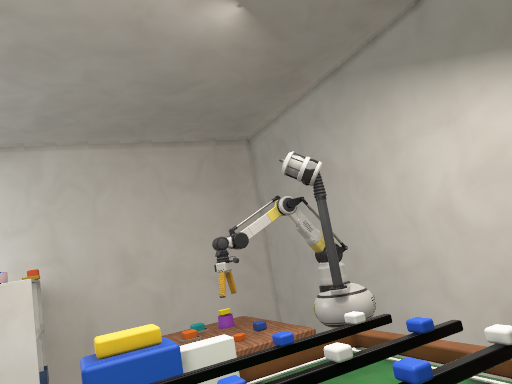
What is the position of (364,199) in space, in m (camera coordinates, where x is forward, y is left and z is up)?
(3.298, -0.904, -0.062)

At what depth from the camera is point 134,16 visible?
7.536 feet

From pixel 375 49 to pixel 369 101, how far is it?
15.36 inches

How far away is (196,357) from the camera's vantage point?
1128mm

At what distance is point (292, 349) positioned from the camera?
1.068 m

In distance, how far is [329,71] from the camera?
3504 mm

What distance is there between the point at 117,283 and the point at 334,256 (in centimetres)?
285.3

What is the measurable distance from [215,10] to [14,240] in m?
2.979

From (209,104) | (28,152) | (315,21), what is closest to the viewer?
(315,21)

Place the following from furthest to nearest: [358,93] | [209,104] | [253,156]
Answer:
[253,156], [209,104], [358,93]

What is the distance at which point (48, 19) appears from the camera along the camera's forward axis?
7.203 feet

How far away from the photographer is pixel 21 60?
2537 mm

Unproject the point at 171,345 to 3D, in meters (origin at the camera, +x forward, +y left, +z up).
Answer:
(1.075, 0.230, -0.417)

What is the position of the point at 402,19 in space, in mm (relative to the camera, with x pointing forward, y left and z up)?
(2788, -1032, 1215)

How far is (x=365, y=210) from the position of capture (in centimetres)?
329.8

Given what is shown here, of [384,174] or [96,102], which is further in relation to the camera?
[96,102]

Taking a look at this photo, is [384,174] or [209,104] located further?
[209,104]

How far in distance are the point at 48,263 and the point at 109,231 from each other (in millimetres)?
641

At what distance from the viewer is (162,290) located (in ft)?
14.097

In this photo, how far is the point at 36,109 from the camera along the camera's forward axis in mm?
3256

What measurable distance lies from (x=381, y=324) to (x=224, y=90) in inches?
107.80

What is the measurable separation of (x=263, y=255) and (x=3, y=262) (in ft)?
8.968

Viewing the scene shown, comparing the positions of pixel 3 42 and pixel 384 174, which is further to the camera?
pixel 384 174
